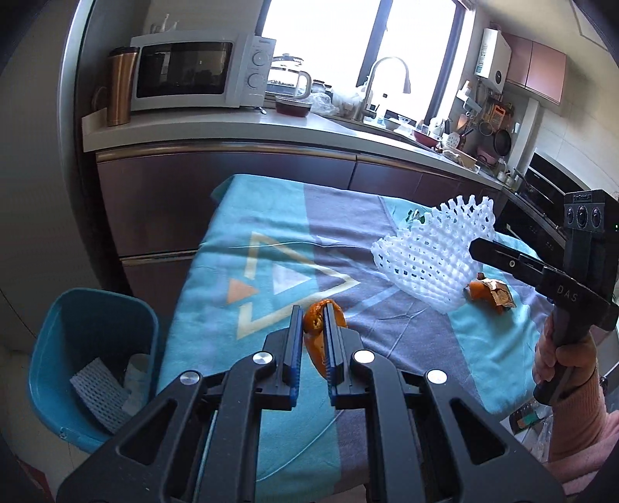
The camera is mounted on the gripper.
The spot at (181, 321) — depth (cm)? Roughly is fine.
18 cm.
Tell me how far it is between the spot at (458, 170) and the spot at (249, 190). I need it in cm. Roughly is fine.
About 98 cm, straight-line.
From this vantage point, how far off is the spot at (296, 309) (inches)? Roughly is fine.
Depth: 5 in.
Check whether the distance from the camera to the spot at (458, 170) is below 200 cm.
yes
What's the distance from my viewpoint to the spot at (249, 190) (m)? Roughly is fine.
It's about 0.38 m away.
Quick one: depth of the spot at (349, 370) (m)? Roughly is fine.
Close to 0.08 m.
